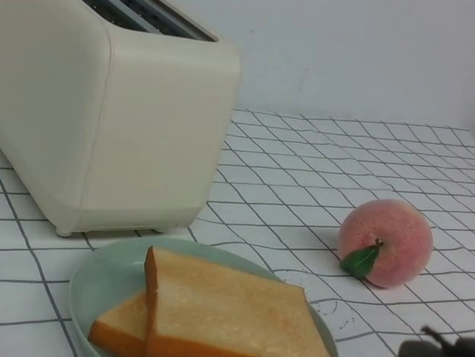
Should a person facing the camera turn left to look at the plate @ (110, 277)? No.
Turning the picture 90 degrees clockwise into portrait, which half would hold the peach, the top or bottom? Bottom.
